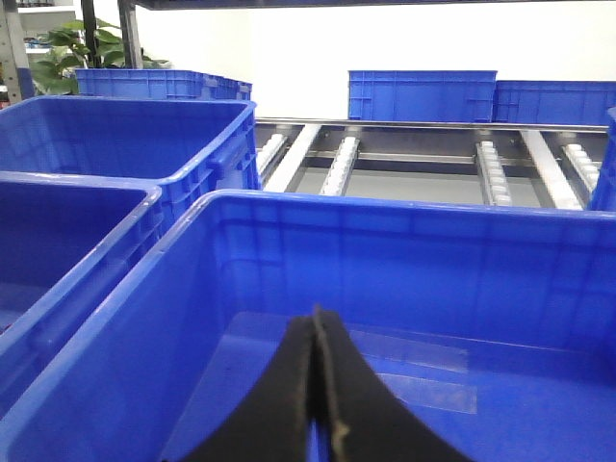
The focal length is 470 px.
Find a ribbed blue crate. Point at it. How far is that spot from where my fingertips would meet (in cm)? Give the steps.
Where the fingertips would meet: at (317, 350), depth ≈ 11.7 cm
Ribbed blue crate: at (381, 95), depth ≈ 149.2 cm
Ahead = object depth − fingertip depth = 149.2 − 11.7 = 137.5 cm
Right of the fingertips ≈ 23.7 cm
Down from the fingertips ≈ -42.2 cm
Straight-line distance = √(ahead² + right² + down²) = √(137.5² + 23.7² + (-42.2)²) = 145.8 cm
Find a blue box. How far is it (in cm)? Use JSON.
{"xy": [73, 233], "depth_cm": 56.7}
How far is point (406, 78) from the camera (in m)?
1.459
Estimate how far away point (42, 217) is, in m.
0.564
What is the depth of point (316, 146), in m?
1.146
